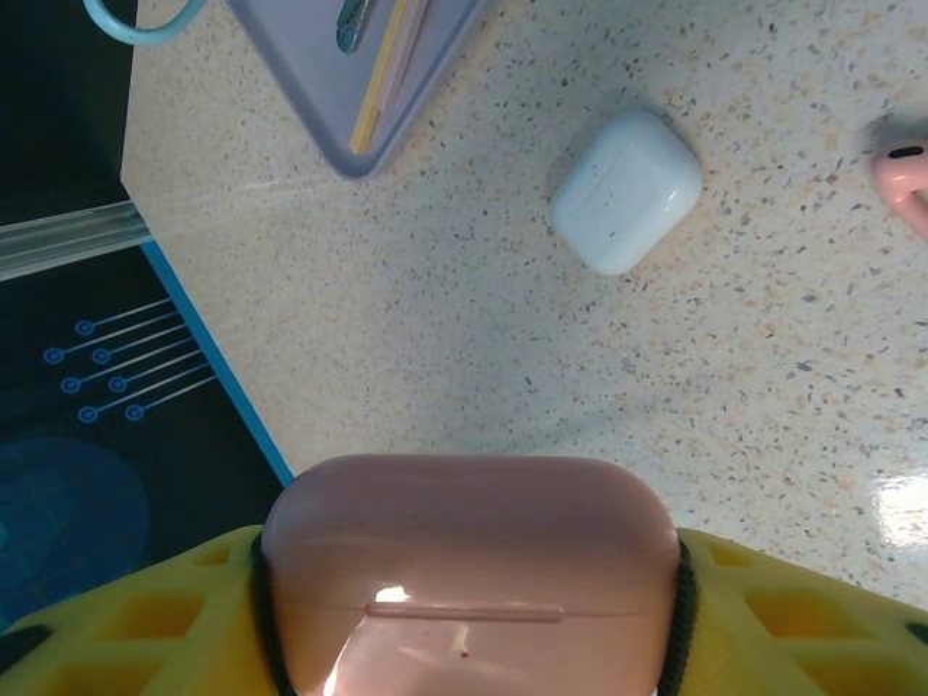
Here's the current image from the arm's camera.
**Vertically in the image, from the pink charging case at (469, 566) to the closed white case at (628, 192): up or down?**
Up.

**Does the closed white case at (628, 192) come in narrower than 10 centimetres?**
Yes.

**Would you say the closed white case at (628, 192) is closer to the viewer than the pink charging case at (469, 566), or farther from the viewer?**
Farther.

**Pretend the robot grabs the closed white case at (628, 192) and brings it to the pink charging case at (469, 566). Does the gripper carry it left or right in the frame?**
Left.

